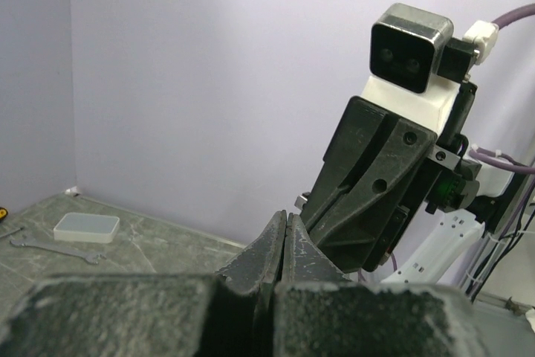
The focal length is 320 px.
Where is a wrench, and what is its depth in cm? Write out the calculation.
Location: (91, 256)
Opposite edges: (11, 239), (98, 258)
Apparent size = sqrt((98 - 11)^2 + (258 - 239)^2) = 89 px
Real size: about 16.4 cm
Distance from the camera = focal length * real size / apparent size = 320 * 16.4 / 89 = 59.0 cm
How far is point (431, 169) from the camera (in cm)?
20.6
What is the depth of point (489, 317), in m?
0.736
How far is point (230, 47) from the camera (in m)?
0.656
